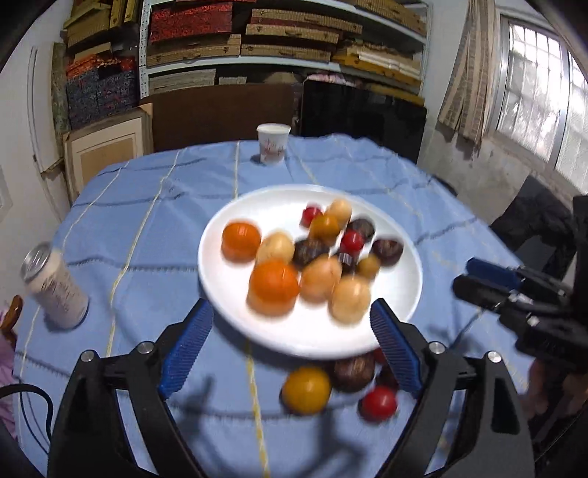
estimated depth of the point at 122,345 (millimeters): 162
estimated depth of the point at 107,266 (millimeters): 220
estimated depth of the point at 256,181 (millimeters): 421
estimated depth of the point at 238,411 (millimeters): 142
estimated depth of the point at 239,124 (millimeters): 1135
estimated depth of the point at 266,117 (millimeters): 1157
